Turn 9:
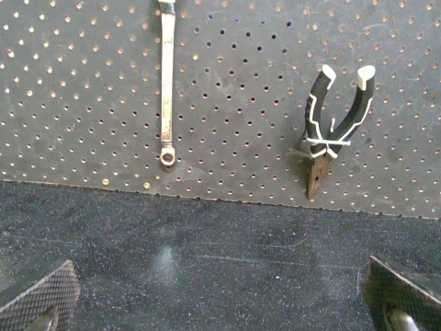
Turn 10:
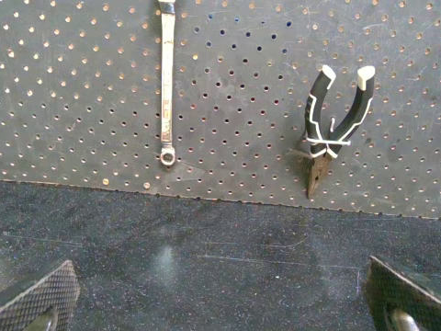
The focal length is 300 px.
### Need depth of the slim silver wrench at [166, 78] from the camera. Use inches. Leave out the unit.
12.1

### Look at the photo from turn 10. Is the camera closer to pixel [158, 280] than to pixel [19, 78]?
Yes.

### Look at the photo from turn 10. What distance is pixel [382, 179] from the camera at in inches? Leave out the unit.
14.2

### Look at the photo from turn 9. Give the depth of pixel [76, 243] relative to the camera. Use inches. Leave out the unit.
11.7

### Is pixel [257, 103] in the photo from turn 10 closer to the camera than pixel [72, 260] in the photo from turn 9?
No.

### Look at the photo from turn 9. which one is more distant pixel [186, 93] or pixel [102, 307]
pixel [186, 93]

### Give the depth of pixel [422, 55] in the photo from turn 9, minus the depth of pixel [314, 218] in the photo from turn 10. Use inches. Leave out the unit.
-2.4

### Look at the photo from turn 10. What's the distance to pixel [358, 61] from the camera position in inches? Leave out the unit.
12.0

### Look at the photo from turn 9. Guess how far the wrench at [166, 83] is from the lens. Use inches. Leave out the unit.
12.2

